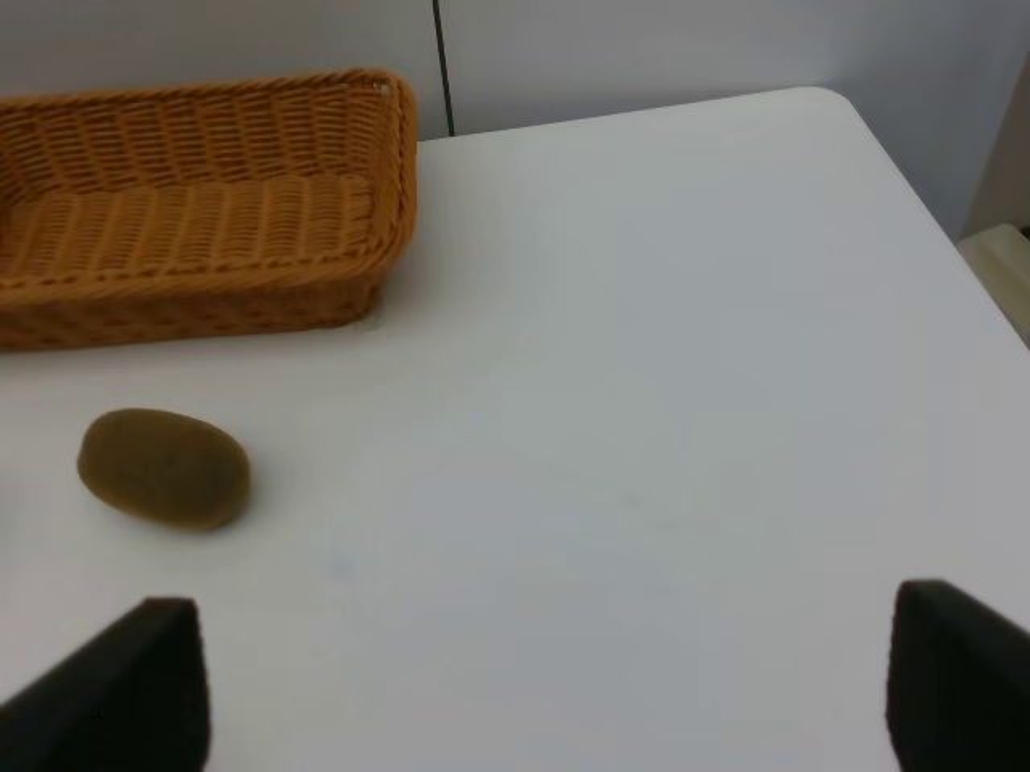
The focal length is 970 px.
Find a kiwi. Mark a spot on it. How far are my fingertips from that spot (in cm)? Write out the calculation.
Where the fingertips would meet: pixel (550, 641), depth ≈ 12.0 cm
Kiwi: pixel (166, 467), depth ≈ 43.0 cm
Forward = object depth - fingertip depth = 43.0 - 12.0 = 31.0 cm
Right of the fingertips ≈ -15.7 cm
Down from the fingertips ≈ 0.2 cm
Total distance = sqrt(forward^2 + right^2 + down^2) = sqrt(31.0^2 + (-15.7)^2 + 0.2^2) = 34.7 cm
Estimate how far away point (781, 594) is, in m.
0.41
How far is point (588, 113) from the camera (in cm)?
70.3
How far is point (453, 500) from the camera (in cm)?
45.9
